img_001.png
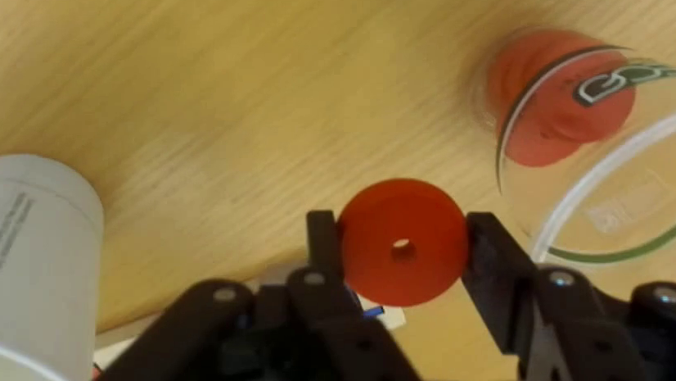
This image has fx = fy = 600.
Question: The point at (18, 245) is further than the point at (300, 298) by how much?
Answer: approximately 2.5 inches

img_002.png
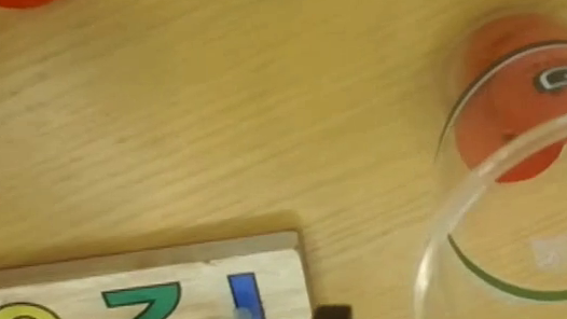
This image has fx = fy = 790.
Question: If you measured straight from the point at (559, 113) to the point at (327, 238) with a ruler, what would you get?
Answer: approximately 5.8 inches

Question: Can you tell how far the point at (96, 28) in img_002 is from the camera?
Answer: approximately 10.3 inches

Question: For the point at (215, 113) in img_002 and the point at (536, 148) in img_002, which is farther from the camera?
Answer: the point at (215, 113) in img_002

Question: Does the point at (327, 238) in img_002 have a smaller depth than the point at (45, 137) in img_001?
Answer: nope

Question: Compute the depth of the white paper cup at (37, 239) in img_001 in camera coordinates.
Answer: approximately 7.5 inches

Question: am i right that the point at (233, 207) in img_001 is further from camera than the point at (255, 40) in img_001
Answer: yep

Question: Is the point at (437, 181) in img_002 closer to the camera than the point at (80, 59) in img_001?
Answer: nope

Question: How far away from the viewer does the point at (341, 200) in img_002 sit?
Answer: approximately 11.6 inches

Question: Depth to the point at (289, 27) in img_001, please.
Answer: approximately 8.8 inches

